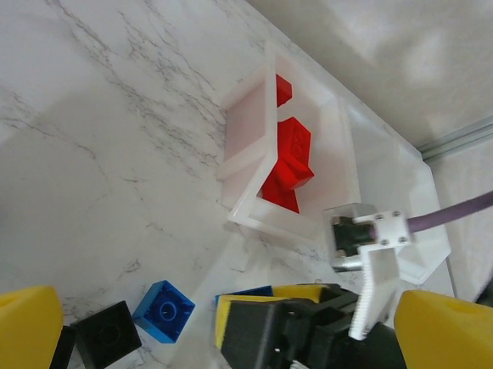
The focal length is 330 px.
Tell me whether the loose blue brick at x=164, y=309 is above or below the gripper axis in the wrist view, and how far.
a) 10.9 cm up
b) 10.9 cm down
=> b
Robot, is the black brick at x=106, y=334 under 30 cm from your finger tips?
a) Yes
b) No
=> a
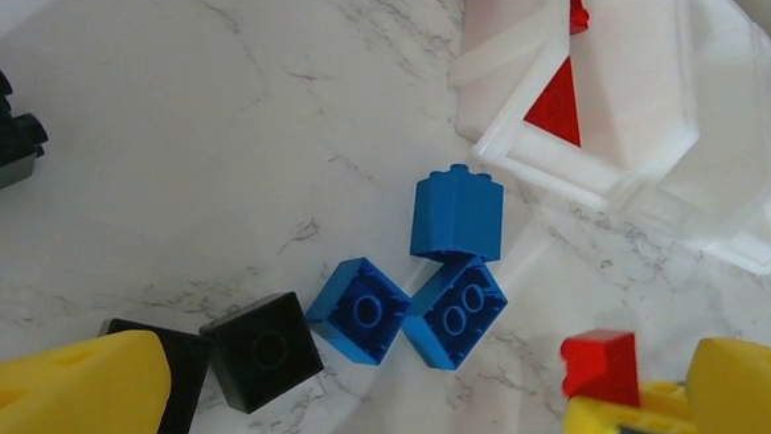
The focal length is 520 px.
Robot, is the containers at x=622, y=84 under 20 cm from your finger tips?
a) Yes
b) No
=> b
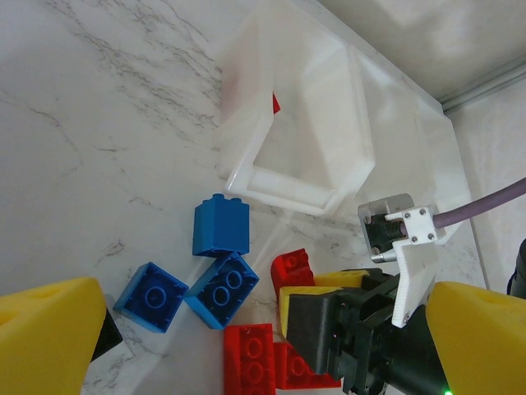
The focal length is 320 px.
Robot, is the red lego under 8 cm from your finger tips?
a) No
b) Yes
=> a
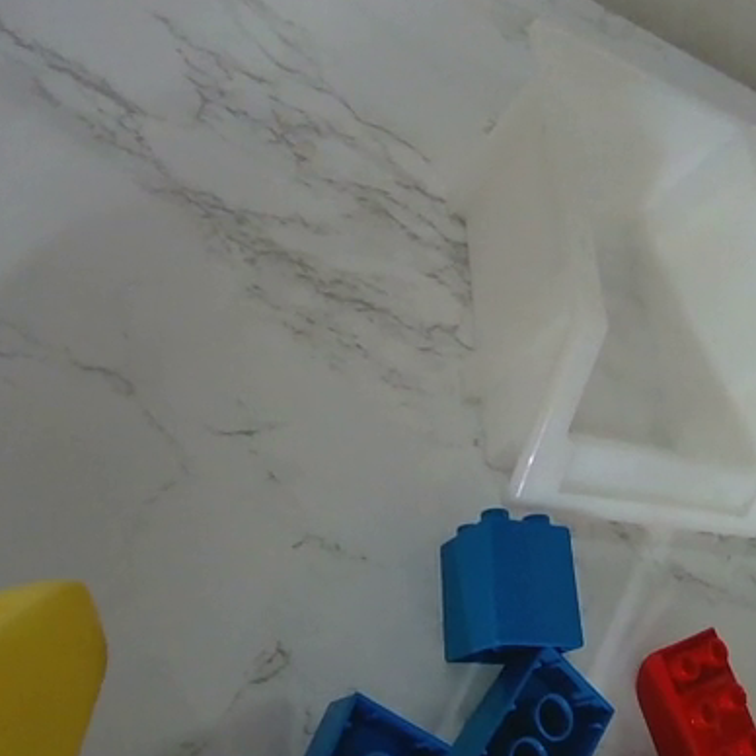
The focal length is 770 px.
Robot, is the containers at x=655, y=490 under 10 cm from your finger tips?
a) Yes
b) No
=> b
